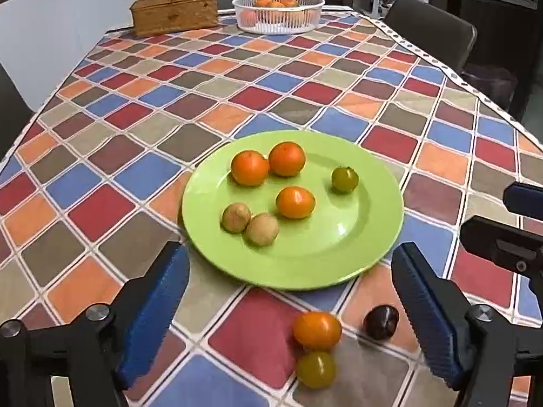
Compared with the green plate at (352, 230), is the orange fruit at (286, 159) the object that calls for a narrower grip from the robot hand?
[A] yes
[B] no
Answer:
A
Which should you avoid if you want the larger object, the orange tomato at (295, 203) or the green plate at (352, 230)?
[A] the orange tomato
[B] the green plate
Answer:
A
